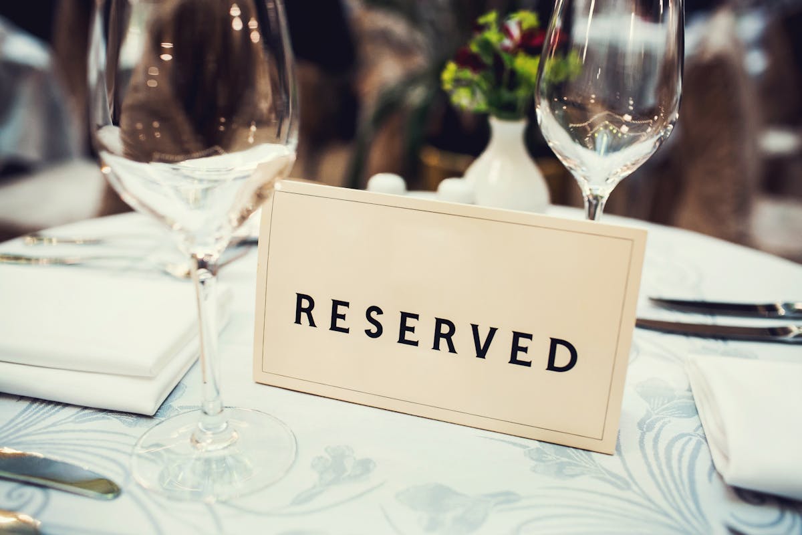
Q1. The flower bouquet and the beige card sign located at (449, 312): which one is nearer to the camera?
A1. beige card sign

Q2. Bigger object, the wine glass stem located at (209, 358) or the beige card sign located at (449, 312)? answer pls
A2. beige card sign

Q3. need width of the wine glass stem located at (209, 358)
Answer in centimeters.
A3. 0.9

